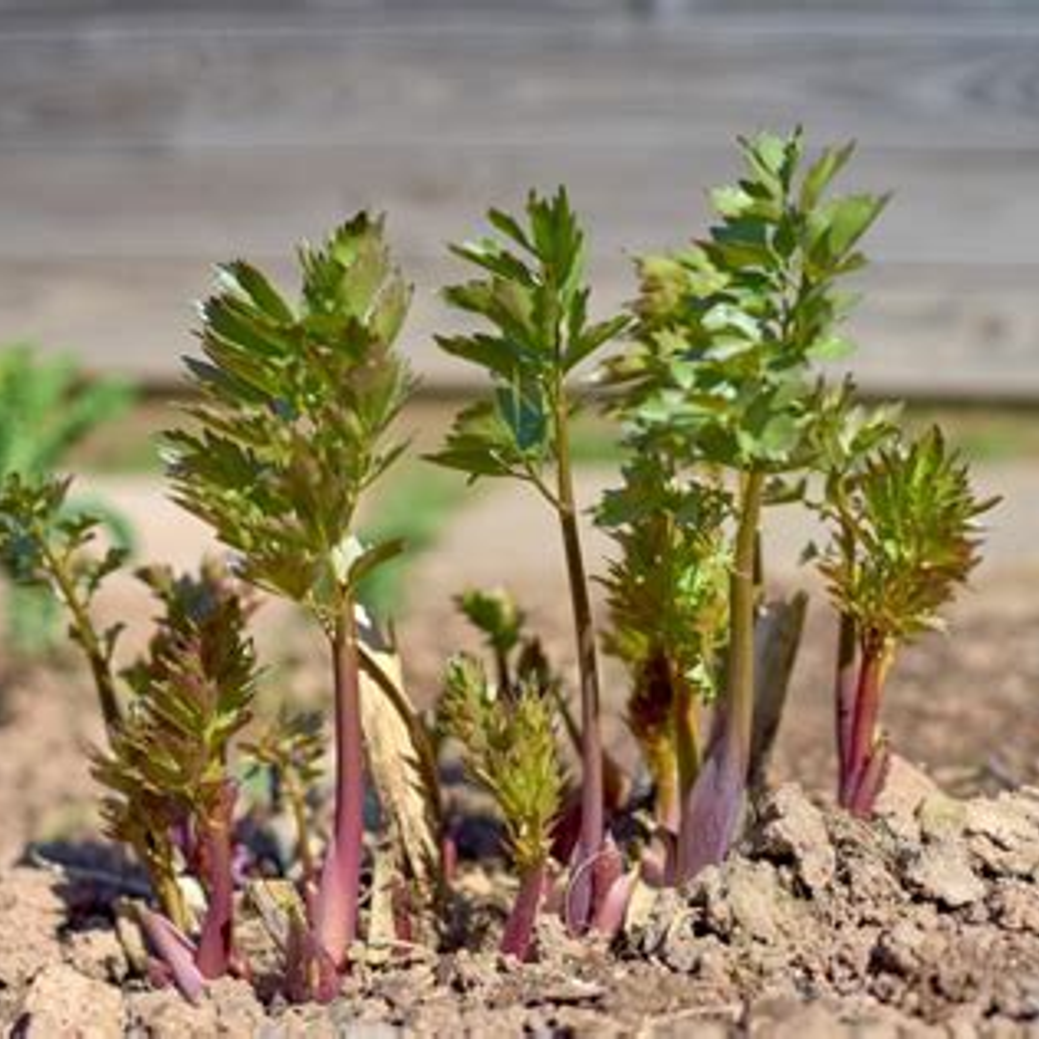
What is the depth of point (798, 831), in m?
0.713
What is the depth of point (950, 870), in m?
0.713
